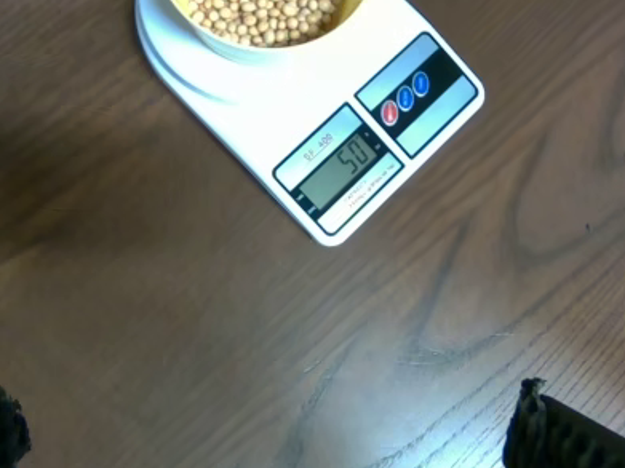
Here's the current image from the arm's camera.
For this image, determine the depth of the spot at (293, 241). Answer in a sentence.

The distance from the camera to the spot at (293, 241) is 33.7 cm.

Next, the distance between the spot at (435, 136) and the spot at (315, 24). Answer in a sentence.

Taking depth into account, the spot at (435, 136) and the spot at (315, 24) are 10.6 cm apart.

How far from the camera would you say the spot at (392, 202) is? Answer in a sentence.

The distance between the lens and the spot at (392, 202) is 35.0 cm.

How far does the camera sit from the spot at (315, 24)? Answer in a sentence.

The spot at (315, 24) sits 30.3 cm from the camera.

